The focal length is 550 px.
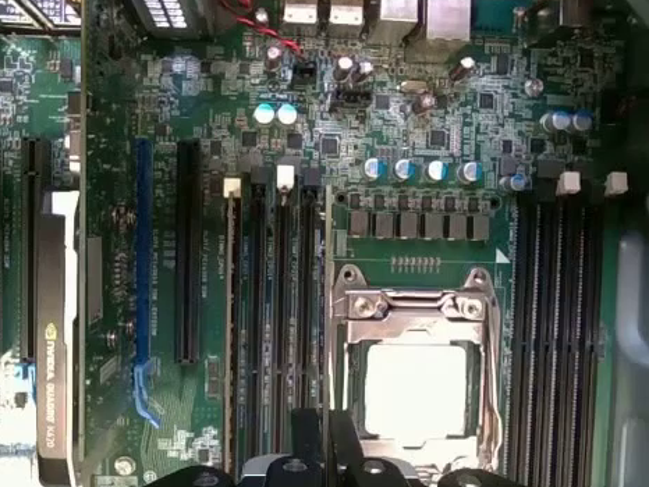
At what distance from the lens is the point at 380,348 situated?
9.02 inches

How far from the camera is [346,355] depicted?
229 mm

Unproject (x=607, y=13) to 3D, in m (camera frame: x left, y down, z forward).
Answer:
(-0.121, -0.099, 0.246)

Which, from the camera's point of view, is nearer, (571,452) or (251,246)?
(251,246)

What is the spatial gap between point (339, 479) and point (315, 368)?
11.6 cm

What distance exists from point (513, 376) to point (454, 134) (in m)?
0.11

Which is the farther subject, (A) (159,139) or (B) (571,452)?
(B) (571,452)

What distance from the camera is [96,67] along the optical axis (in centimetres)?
15.8

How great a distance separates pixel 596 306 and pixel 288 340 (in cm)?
13.4

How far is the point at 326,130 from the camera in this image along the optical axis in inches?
9.09

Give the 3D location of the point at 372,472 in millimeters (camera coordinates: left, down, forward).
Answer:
(-9, 46, 108)

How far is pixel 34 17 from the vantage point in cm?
20.3

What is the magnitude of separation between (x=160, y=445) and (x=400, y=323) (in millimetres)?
113

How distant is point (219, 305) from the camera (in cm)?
22.6

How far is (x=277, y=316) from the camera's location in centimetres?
22.6

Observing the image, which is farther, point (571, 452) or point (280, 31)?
point (571, 452)

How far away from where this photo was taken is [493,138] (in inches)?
9.49
